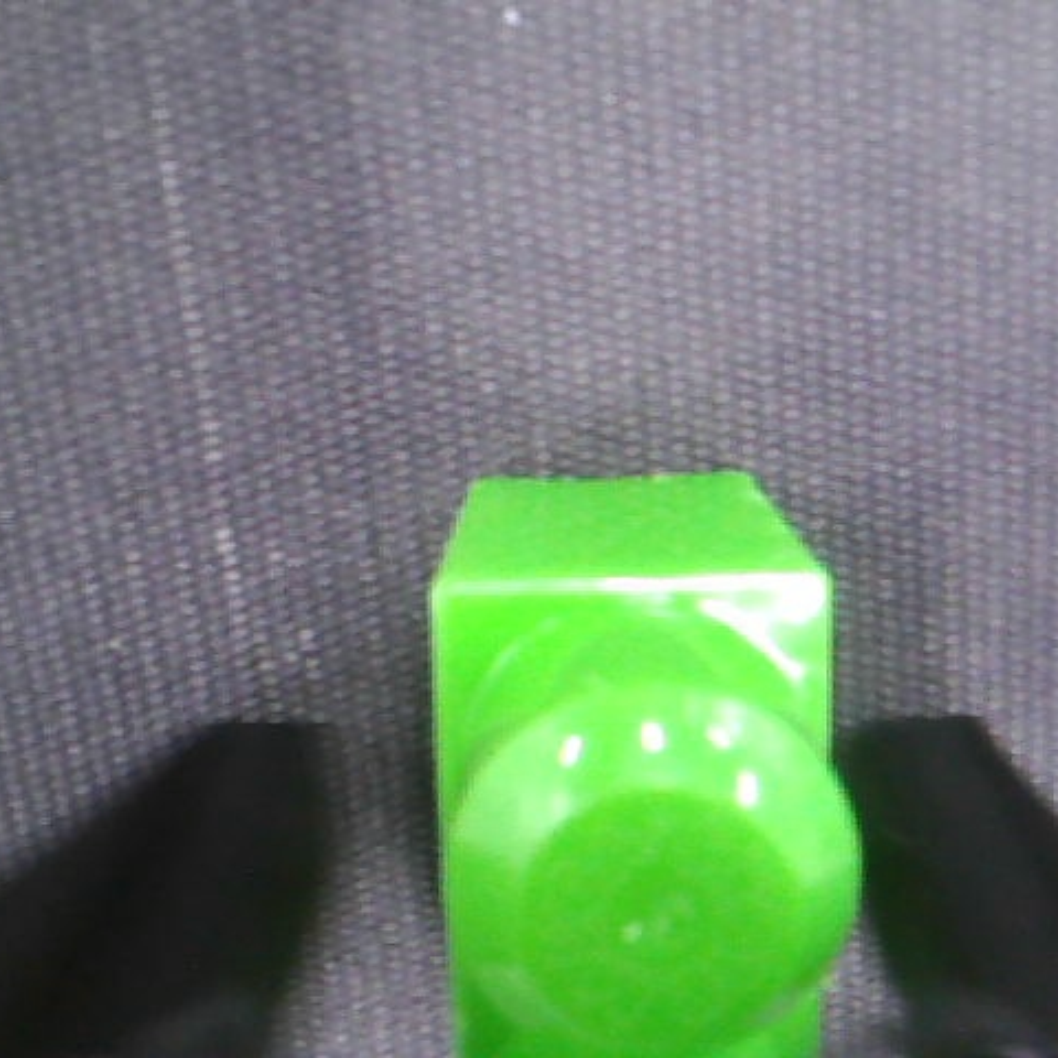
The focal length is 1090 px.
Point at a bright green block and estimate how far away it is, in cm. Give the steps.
Location: (653, 849)
Edge pixels: (440, 775), (827, 762)
Size in pixels = √((827 − 440)² + (775 − 762)²) = 387 px
True size ≈ 3.1 cm
Depth = focal length × true size / size in pixels = 1090 × 3.1 / 387 = 8.7 cm
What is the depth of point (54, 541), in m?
0.12
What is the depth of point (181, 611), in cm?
12.3
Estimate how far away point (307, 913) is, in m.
0.10
